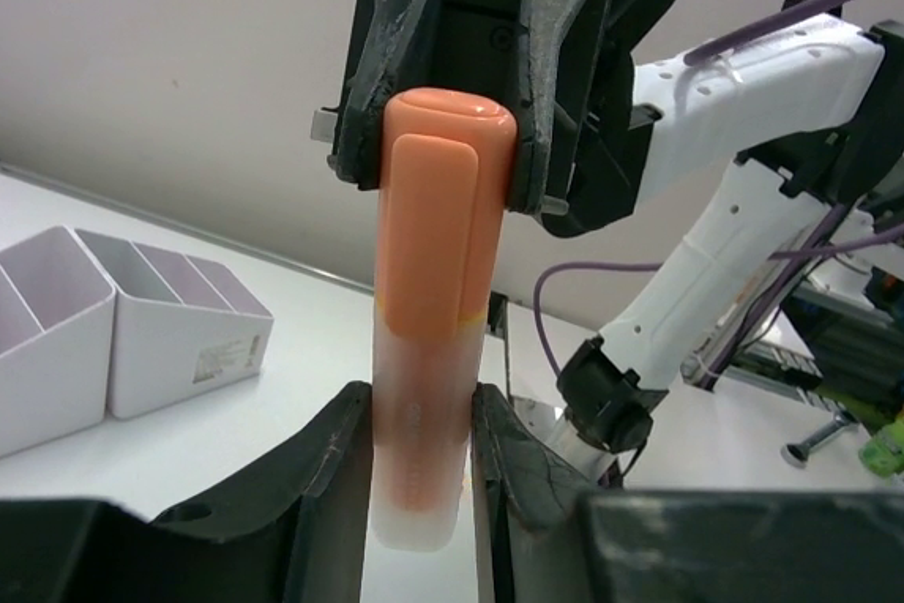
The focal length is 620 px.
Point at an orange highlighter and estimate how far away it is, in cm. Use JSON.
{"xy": [448, 141], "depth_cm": 10.2}
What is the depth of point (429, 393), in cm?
13.3
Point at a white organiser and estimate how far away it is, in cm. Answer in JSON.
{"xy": [24, 318], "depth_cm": 42.2}
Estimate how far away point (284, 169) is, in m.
0.78
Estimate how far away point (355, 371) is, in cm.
65.9
